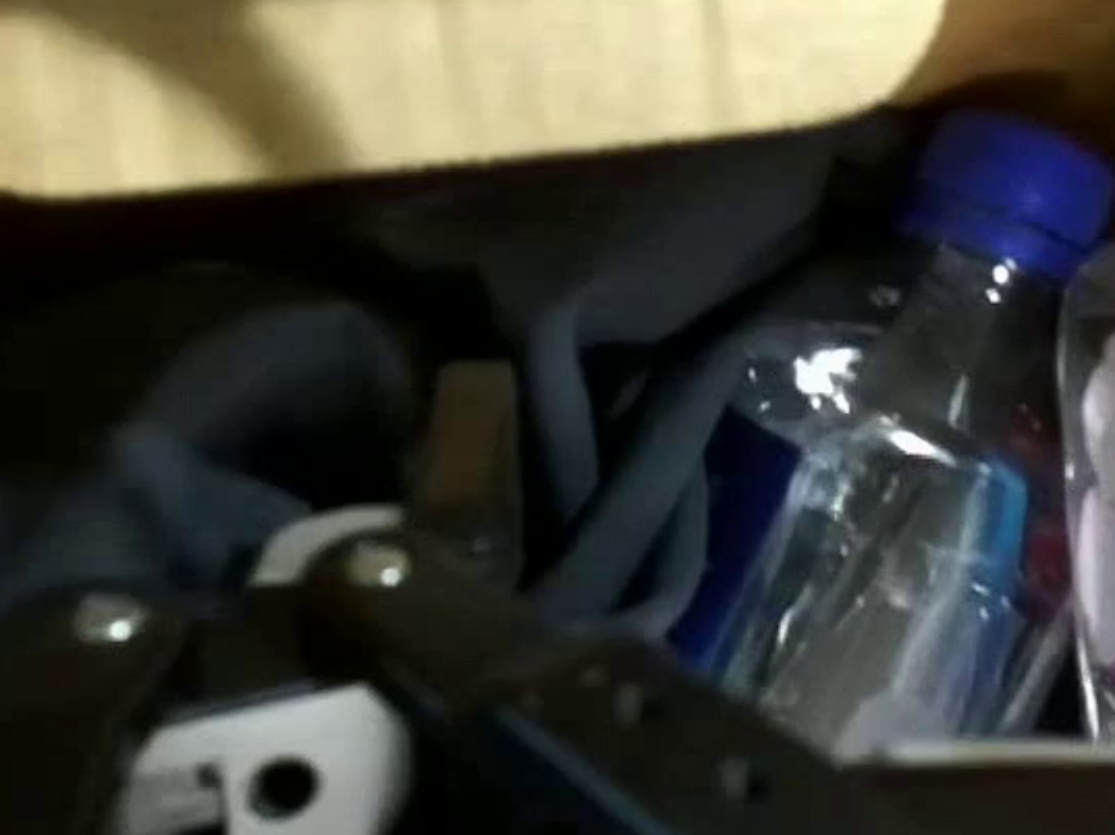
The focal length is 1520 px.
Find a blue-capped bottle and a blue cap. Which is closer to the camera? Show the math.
Blue-capped bottle: at (879, 611), depth ≈ 20.5 cm
Blue cap: at (1008, 202), depth ≈ 22.7 cm
Compare the depths: 20.5 < 22.7
Closer: blue-capped bottle
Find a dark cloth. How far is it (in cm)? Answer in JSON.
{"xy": [121, 435], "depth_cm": 17.5}
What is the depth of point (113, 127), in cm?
13.2
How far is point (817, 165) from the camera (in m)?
0.23
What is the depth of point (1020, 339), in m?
0.22
